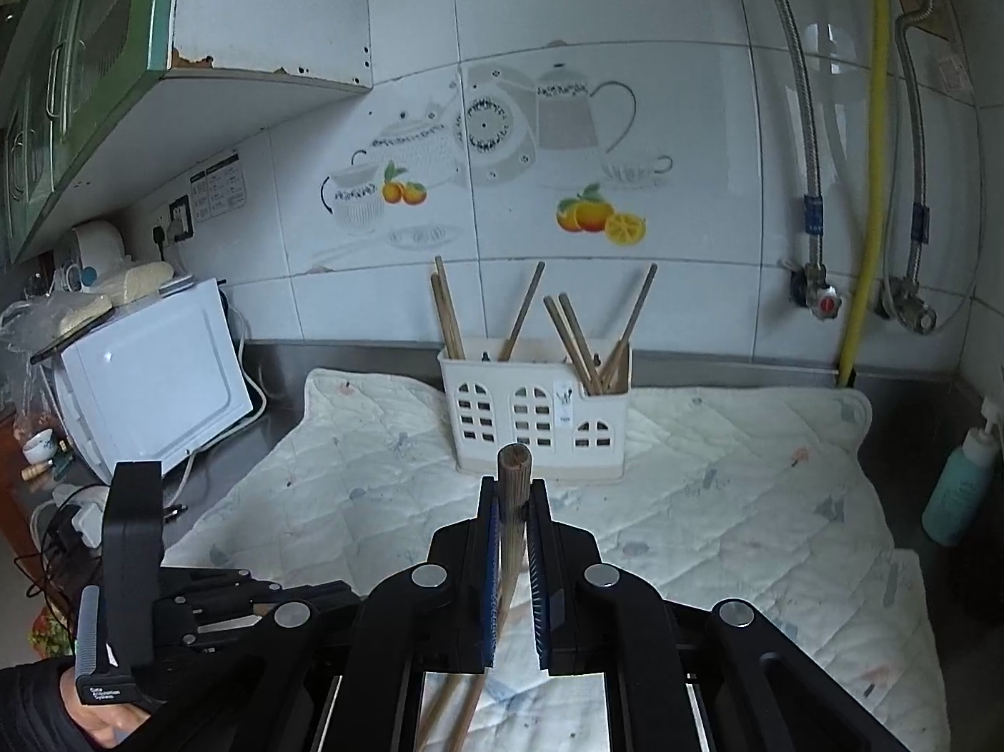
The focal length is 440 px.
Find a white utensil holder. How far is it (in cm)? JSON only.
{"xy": [529, 400], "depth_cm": 43.6}
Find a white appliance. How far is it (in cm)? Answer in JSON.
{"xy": [152, 383], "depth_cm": 48.8}
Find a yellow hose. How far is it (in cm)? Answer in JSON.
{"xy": [875, 251], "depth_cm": 33.1}
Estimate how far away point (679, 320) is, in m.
0.47
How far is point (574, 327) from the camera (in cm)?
35.7
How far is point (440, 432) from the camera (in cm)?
58.3
